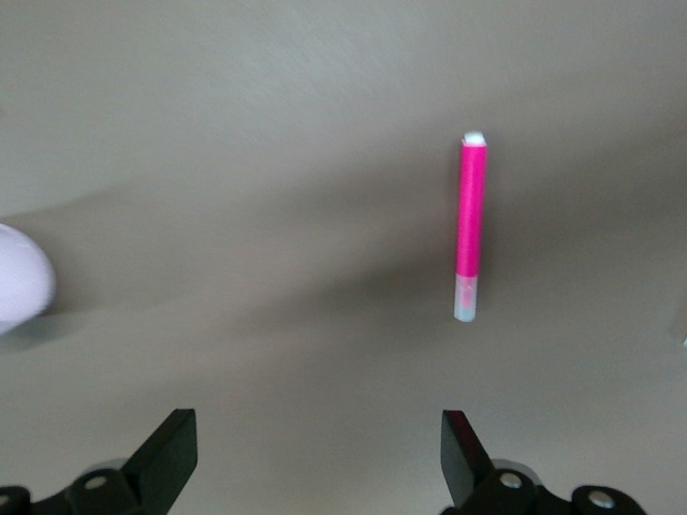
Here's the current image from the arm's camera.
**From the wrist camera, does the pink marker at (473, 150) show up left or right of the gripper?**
Right, judging by the image.

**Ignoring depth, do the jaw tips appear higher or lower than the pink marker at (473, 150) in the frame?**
In the frame, the jaw tips appear lower than the pink marker at (473, 150).

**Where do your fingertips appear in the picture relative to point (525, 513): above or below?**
In the picture, the fingertips are above point (525, 513).

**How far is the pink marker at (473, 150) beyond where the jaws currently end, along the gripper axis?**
117 mm from the fingertips.

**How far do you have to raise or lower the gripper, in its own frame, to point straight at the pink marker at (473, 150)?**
Move 125 mm up.

